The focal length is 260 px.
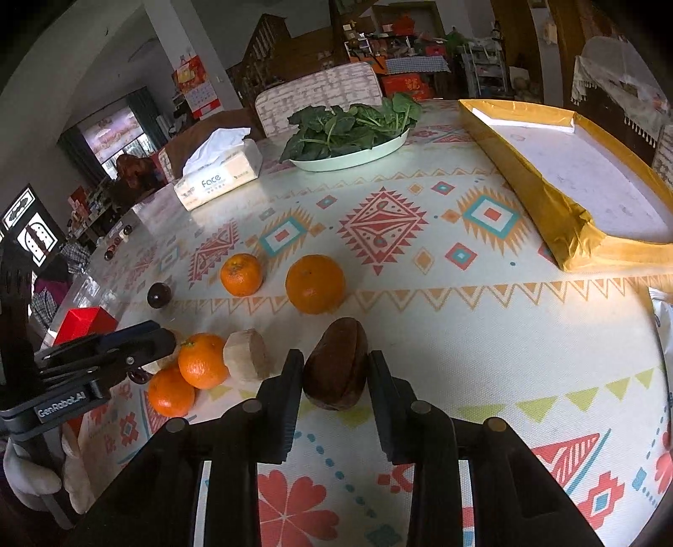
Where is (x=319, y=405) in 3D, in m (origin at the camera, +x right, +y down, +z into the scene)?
(-0.006, 0.050, 0.104)

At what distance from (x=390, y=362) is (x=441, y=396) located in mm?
32

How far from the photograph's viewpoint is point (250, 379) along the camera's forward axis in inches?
4.88

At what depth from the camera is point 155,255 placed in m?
0.327

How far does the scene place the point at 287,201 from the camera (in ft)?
0.898

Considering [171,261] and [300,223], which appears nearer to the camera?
[300,223]

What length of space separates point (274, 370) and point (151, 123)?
7.046 metres

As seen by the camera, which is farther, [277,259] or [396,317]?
[277,259]

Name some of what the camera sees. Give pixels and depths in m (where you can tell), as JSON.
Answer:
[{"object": "brown pointed fruit", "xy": [336, 365], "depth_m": 0.104}, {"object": "yellow shallow cardboard tray", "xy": [559, 209]}, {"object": "white tissue pack", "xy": [218, 176], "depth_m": 0.340}, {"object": "dark glossy round fruit", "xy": [159, 296], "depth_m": 0.215}, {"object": "bright curtained window", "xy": [116, 135]}, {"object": "table", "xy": [463, 320], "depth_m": 0.128}]

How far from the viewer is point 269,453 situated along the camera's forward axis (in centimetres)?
6.3

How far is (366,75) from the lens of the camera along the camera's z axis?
0.588 metres

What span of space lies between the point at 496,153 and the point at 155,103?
24.303ft

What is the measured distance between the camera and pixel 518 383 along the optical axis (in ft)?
0.315

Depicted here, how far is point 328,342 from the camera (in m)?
0.115

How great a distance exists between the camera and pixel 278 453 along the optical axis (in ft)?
0.208

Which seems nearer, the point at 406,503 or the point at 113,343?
the point at 406,503

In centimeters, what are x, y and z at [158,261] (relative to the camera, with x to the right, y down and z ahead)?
(-24.8, -4.1, 30.5)

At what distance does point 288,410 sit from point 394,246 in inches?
5.36
